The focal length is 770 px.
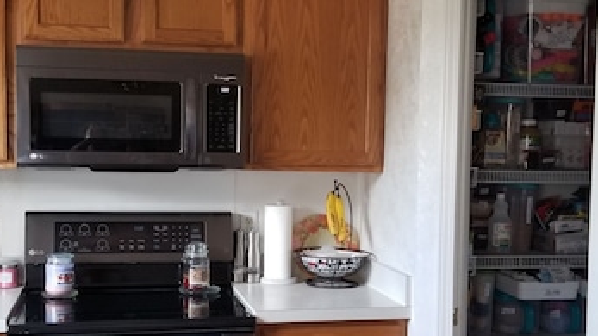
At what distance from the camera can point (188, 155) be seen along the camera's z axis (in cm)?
251

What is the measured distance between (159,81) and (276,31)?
0.45m

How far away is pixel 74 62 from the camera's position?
2.42 metres

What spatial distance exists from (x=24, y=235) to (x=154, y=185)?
0.50m

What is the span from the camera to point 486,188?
2958mm

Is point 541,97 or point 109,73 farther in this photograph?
point 541,97

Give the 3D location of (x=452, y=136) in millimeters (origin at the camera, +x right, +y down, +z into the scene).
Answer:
(460, -92, 2337)

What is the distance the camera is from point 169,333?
2236 millimetres

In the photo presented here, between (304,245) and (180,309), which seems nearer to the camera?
(180,309)

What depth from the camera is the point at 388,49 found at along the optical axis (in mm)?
2718

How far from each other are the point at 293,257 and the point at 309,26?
870 millimetres

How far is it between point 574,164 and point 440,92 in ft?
2.80

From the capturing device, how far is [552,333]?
115 inches

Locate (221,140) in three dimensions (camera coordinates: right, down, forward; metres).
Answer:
(-0.26, -0.09, 2.53)

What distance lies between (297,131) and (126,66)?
2.03ft

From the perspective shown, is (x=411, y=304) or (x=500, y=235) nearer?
(x=411, y=304)

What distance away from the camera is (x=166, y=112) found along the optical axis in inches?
98.2

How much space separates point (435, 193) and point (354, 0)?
77 centimetres

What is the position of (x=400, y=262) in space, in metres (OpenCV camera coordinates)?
(0.34, 0.32, 2.56)

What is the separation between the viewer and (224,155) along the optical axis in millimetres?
2527

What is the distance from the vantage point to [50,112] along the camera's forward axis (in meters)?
2.41
